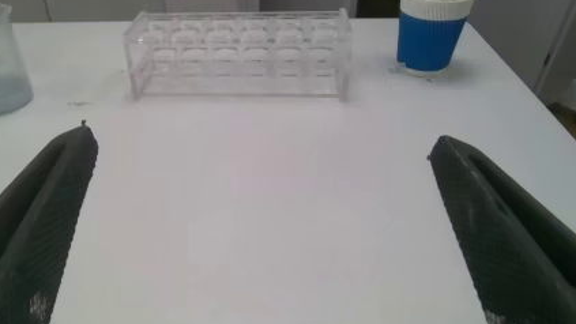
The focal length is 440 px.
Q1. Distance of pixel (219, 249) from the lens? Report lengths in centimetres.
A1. Looks like 31.3 centimetres.

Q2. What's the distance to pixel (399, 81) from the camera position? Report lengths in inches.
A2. It's roughly 20.6 inches from the lens.

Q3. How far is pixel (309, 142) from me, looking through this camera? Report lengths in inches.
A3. It's roughly 16.6 inches from the lens.

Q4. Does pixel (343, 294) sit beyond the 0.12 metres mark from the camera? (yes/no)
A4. Yes.

